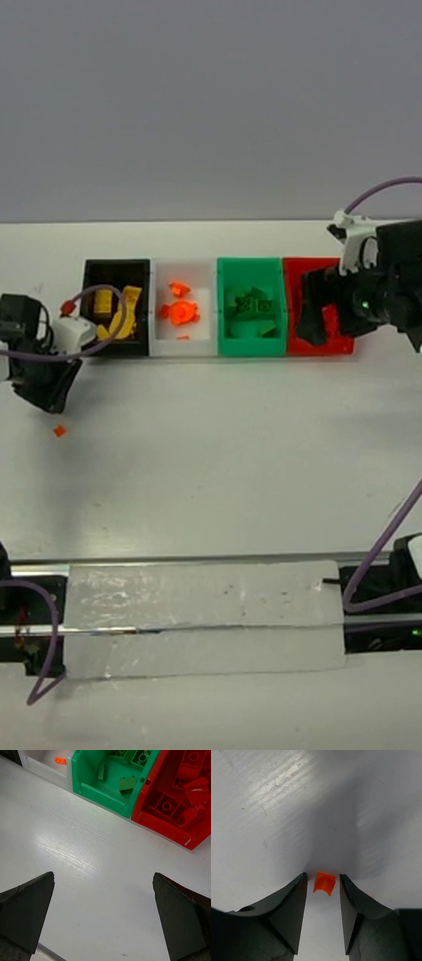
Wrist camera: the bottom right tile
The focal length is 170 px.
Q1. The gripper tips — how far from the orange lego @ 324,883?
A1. About 6 mm.

